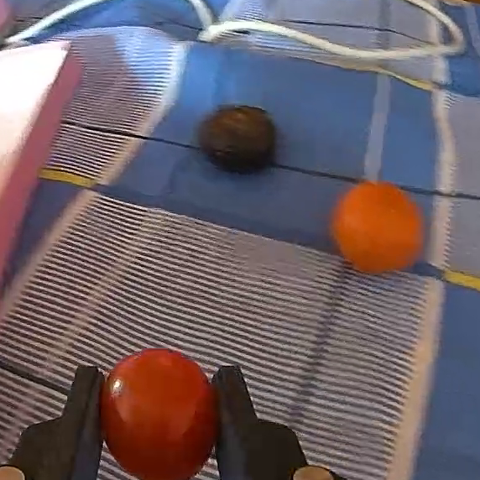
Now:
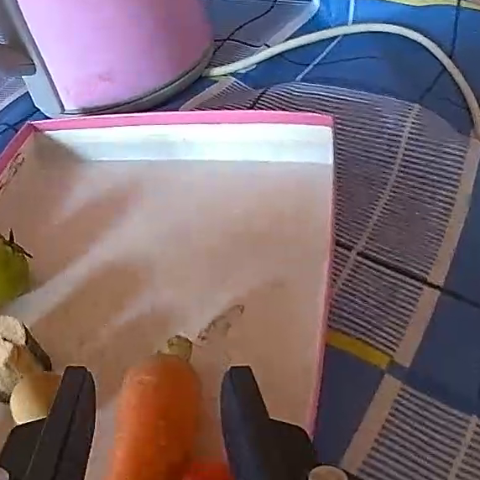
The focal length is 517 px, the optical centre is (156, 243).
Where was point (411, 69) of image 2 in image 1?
[159, 9]
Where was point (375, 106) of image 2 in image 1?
[113, 34]
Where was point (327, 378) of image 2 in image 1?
[40, 196]
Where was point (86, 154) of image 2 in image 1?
out of view
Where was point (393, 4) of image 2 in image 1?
out of view
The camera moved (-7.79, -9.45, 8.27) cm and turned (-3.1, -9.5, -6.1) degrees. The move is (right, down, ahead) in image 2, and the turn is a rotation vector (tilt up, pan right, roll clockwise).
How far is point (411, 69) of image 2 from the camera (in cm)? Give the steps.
Match in image 1: (159, 9)
Lens distortion: too large to triangulate
Depth by eye ≈ 30.3 cm
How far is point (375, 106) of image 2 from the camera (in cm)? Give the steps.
Match in image 1: (113, 34)
Lens distortion: too large to triangulate
Depth by eye ≈ 26.4 cm
